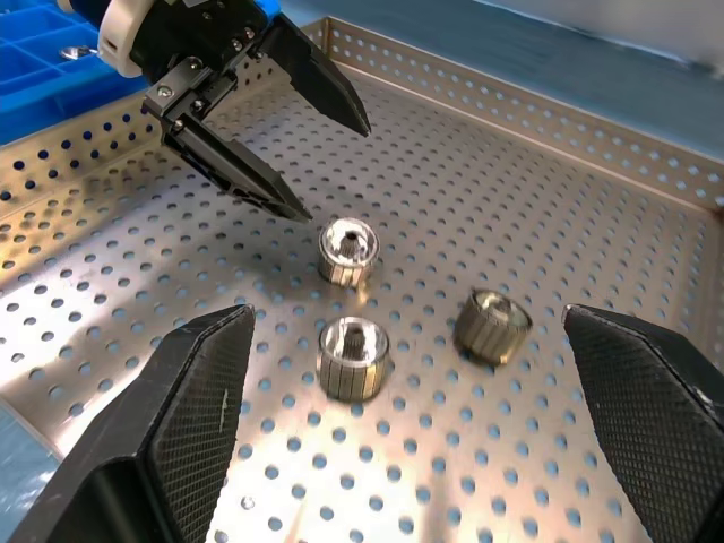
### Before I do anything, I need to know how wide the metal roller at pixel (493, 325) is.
3.5 cm

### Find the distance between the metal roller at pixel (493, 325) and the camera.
23.0 cm

